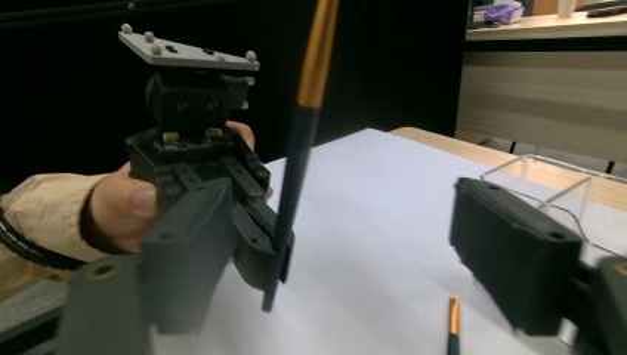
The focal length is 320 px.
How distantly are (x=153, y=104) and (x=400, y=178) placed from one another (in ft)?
1.14

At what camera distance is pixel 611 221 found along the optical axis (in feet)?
1.01

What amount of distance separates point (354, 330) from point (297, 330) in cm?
4.4

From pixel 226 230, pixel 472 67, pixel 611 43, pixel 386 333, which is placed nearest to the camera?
pixel 226 230

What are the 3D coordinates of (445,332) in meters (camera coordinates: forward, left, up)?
(0.233, -0.097, -0.113)

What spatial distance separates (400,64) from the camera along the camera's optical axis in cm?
148.8

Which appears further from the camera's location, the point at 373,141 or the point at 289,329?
the point at 373,141

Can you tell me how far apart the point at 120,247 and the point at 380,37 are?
4.981 feet

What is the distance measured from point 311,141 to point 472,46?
128.3cm

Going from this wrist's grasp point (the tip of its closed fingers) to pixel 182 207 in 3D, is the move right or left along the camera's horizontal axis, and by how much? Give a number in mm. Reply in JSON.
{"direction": "left", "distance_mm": 41}

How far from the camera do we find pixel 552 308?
0.07 m

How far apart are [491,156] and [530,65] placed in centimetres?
112.3

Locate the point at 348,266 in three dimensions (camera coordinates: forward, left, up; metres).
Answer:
(0.309, -0.034, -0.087)

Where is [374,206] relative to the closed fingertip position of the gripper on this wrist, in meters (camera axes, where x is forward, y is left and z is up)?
(0.285, -0.068, -0.030)

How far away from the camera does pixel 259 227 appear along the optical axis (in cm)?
14.9

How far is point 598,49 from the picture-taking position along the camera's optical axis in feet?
2.81

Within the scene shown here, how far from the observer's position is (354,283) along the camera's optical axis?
290 millimetres

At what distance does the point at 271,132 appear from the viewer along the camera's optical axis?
142.4 centimetres

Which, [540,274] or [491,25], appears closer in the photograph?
[540,274]

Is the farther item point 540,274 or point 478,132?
point 478,132

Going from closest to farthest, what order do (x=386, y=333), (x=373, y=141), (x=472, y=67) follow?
(x=386, y=333), (x=373, y=141), (x=472, y=67)

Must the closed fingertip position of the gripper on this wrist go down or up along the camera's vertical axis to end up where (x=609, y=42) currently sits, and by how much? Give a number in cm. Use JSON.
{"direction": "up", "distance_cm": 35.6}

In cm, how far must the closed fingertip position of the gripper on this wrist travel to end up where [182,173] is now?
10.0

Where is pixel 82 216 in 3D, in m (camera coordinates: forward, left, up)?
(0.228, 0.165, -0.029)

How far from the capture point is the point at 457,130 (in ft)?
5.88

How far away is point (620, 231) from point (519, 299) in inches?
12.82

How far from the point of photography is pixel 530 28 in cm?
128.0
